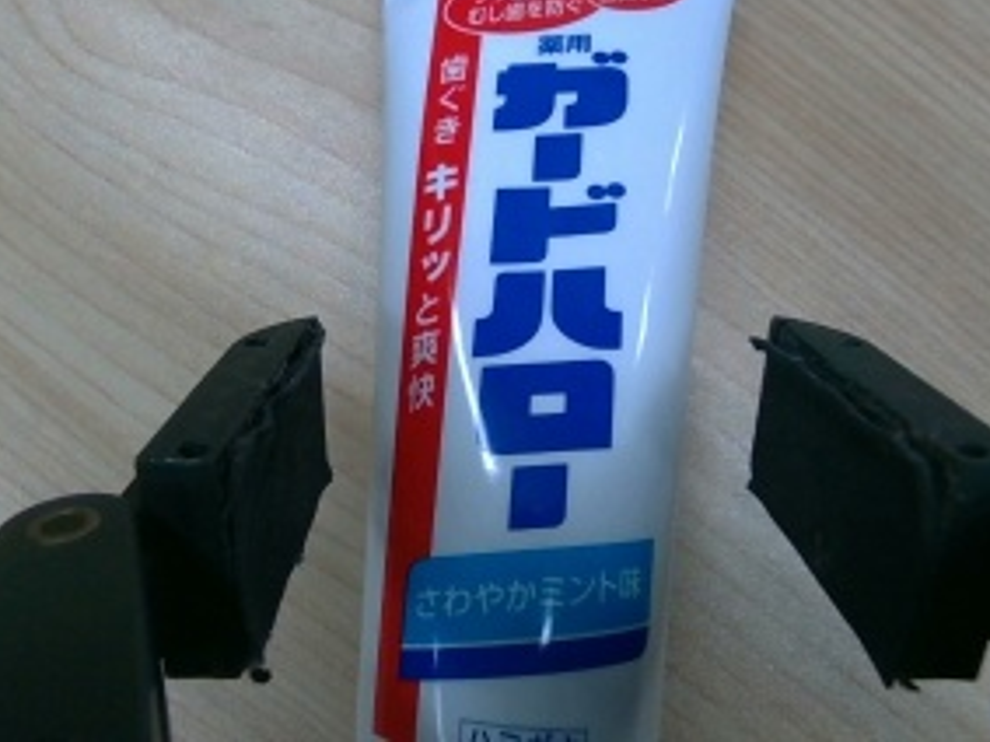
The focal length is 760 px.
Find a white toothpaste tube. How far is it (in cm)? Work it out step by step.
Position in the image: (533, 358)
Endpoints: (378, 345), (685, 355)
Size in pixels = sqrt((685 - 378)^2 + (355 - 345)^2) = 307 px
True size ≈ 4.3 cm
Distance = focal length * true size / size in pixels = 760 * 4.3 / 307 = 10.6 cm
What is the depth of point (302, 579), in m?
0.12
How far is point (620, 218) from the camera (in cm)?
10.6
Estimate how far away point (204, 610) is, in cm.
7.0
